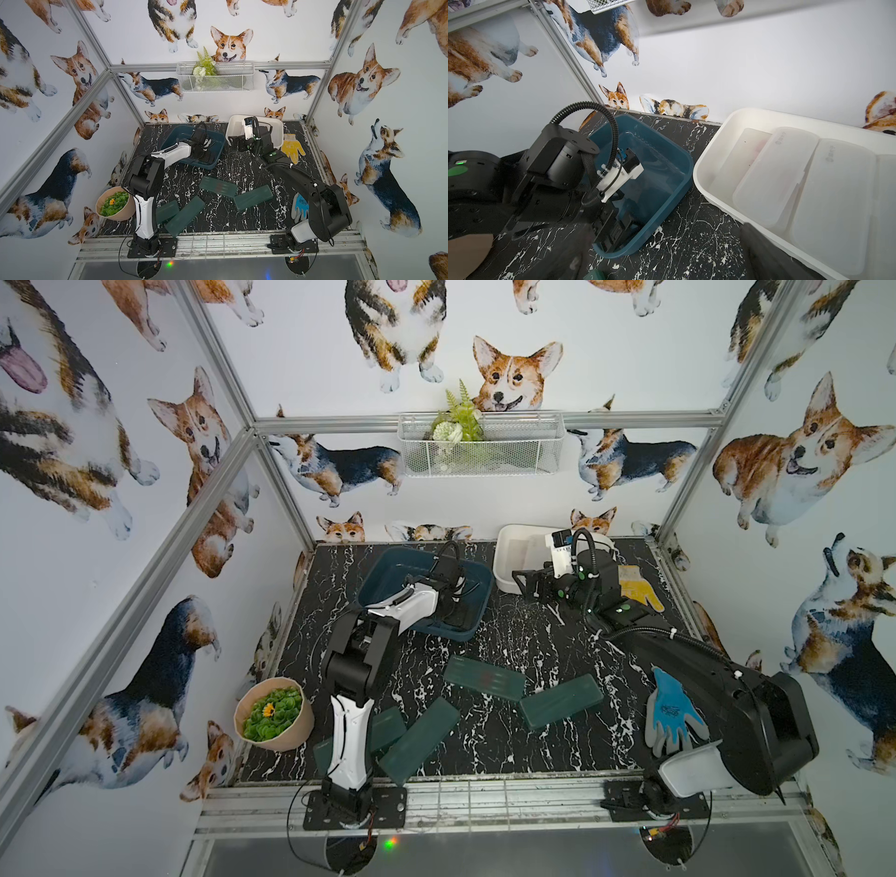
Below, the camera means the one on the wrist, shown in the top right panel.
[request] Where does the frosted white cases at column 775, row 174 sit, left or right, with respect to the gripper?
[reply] right
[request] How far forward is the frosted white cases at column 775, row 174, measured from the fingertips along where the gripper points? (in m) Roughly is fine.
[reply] 0.18 m
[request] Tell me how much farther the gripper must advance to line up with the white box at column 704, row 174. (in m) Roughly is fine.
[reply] 0.20 m
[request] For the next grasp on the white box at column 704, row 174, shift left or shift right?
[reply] right
